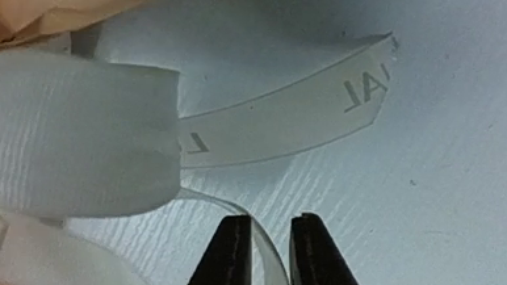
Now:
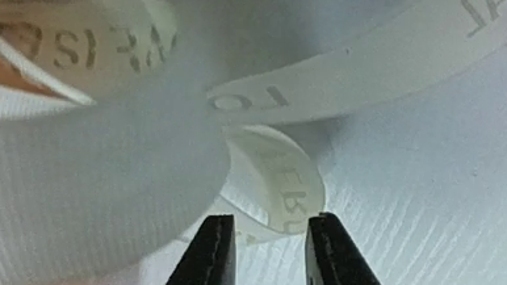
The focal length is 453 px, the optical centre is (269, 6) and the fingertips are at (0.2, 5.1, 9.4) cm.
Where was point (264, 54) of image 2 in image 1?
[185, 107]
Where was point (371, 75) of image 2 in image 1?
[266, 130]
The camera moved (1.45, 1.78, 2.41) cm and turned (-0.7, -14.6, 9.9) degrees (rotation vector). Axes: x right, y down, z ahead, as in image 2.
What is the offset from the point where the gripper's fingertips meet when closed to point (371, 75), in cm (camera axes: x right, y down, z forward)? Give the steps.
In image 1: (266, 130)
Lens distortion: small
Corrected for the turn = (266, 130) rotated by (0.7, 14.6, -9.9) degrees = (405, 117)
Disparity in y = 117 - 75 = 42 px
Pixels from centre = 117 - 6 = 111 px
Depth = (focal length * move down - pixels from centre * move ahead) / disparity = (453 * 1.78 - 111 * 2.41) / 42 = (806.34 - 267.51) / 42 = 538.83 / 42 = 12.8 cm
Right of the camera = (x - centre x) * depth / focal length = (371 - 269) * 12.8 / 453 = 2.9 cm
Down from the camera = (y - centre y) * depth / focal length = (75 - 6) * 12.8 / 453 = 1.9 cm
Offset = (right, down, depth) - fingertips = (2.9, 1.9, 12.8) - (0.2, 5.1, 9.4) = (2.7, -3.2, 3.4) cm
Between the fingers? no
